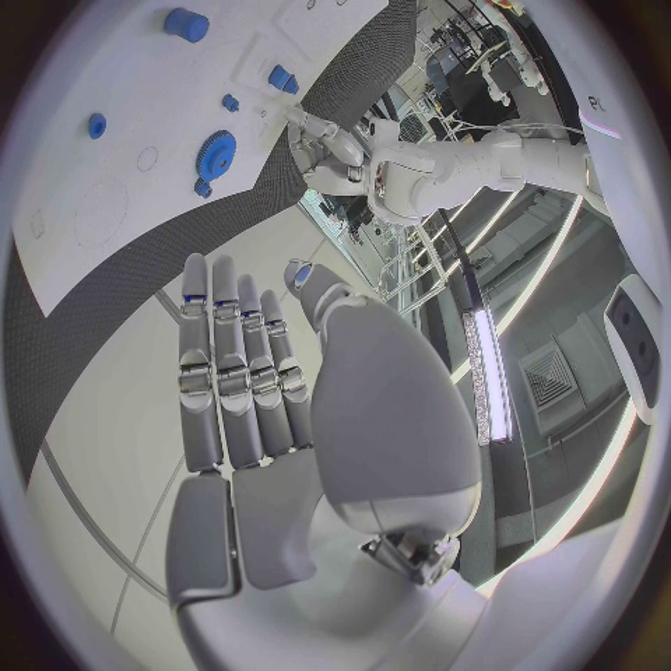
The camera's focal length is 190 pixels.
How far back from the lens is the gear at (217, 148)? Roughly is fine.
7 inches
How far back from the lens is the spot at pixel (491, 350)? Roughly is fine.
18 inches
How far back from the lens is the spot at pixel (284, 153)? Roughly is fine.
13 inches
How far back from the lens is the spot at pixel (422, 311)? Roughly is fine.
84 inches
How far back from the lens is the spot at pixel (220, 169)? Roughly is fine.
8 inches
